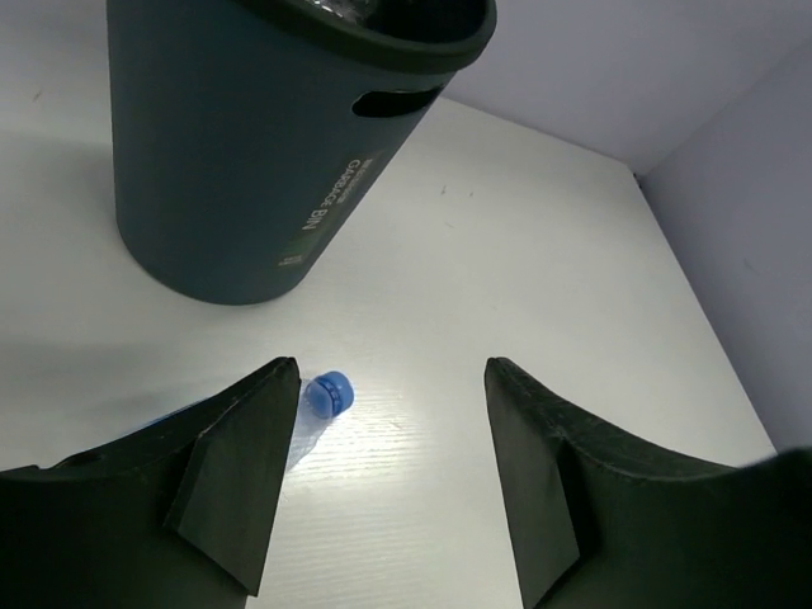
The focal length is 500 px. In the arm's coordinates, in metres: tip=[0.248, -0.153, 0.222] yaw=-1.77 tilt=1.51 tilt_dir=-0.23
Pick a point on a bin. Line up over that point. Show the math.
Bin: at (254, 152)
Going straight down, the gripper lands at: (239, 519)
Offset right in the picture ≈ -0.052 m (as if seen from straight overhead; perspective puts the point's pixel right of the landing spot)
Offset up in the picture ≈ 0.132 m
Picture right, in the arm's axes = (cos(yaw), sin(yaw)) = (cos(-1.77), sin(-1.77)) = (-0.198, -0.980)
Picture up, in the arm's axes = (-sin(yaw), cos(yaw)) = (0.980, -0.198)
Move = offset right × picture right + offset up × picture up = -0.052 × (-0.198, -0.980) + 0.132 × (0.980, -0.198) = (0.140, 0.025) m
New position = tip + move = (0.248, -0.153) + (0.140, 0.025) = (0.388, -0.128) m
Length of the move = √(0.140² + 0.025²) = 0.142 m
Lined up already (within 0.02 m)? 0.142 ≥ 0.02, so no
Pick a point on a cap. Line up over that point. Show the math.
Cap: at (330, 393)
Going straight down, the gripper lands at: (239, 519)
Offset right in the picture ≈ 0.042 m
Offset up in the picture ≈ 0.082 m
Picture right, in the arm's axes = (cos(yaw), sin(yaw)) = (cos(-1.77), sin(-1.77)) = (-0.198, -0.980)
Picture up, in the arm's axes = (-sin(yaw), cos(yaw)) = (0.980, -0.198)
Move = offset right × picture right + offset up × picture up = 0.042 × (-0.198, -0.980) + 0.082 × (0.980, -0.198) = (0.072, -0.057) m
New position = tip + move = (0.248, -0.153) + (0.072, -0.057) = (0.320, -0.210) m
Length of the move = √(0.072² + (-0.057)²) = 0.092 m
Lined up already (within 0.02 m)? 0.092 ≥ 0.02, so no
